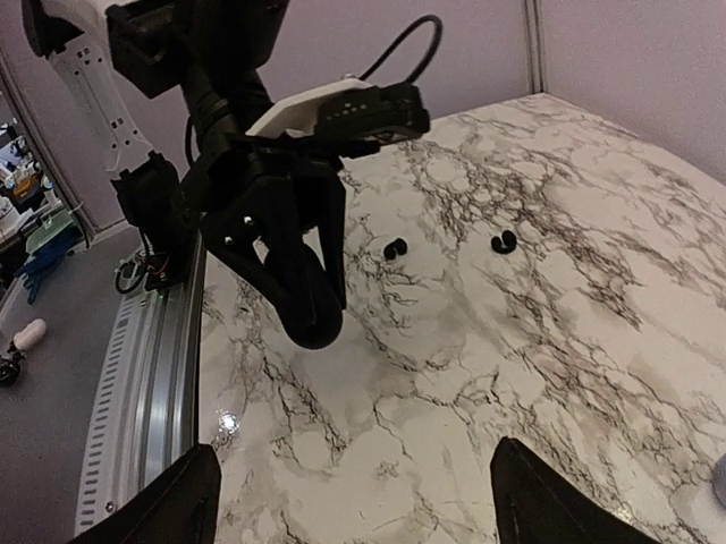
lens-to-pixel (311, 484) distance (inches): 9.8
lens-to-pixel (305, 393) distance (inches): 12.2
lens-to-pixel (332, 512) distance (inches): 9.0
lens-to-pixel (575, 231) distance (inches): 14.8
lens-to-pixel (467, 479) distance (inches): 8.9
